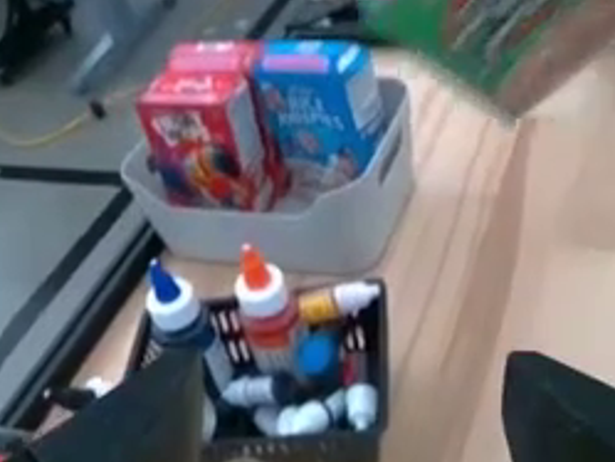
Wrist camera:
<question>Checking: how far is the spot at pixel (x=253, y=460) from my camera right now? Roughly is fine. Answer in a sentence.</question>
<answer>Seen from the camera, the spot at pixel (x=253, y=460) lies at a depth of 43 centimeters.</answer>
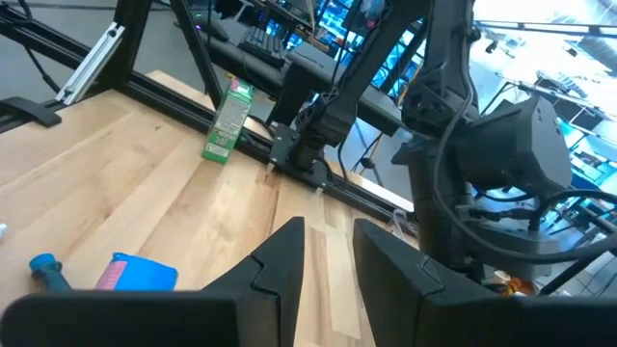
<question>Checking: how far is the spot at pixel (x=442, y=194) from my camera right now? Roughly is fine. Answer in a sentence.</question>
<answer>Seen from the camera, the spot at pixel (x=442, y=194) lies at a depth of 29 centimeters.</answer>
